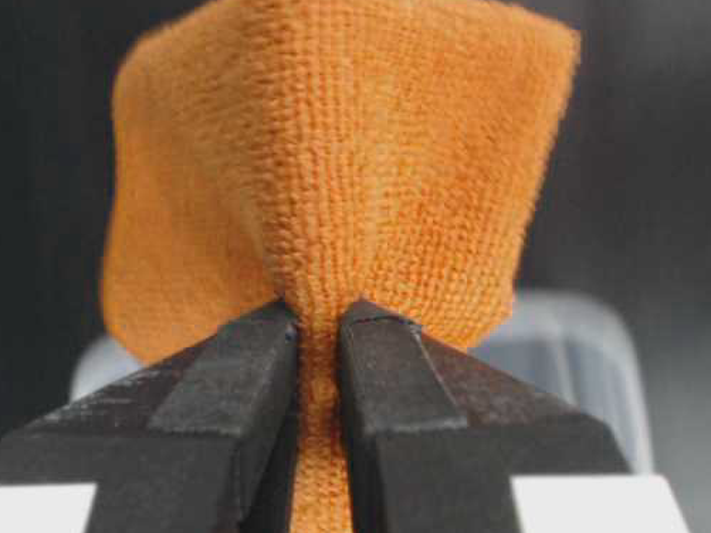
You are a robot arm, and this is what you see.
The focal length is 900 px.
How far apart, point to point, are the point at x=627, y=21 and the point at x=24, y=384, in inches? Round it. About 12 in.
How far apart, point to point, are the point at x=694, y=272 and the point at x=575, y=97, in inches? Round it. About 3 in.
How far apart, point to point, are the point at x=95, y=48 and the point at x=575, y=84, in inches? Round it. About 8 in.
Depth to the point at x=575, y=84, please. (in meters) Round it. About 0.37 m.
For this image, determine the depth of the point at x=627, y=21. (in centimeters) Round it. About 37 cm.
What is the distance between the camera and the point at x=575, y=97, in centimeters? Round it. About 37 cm.
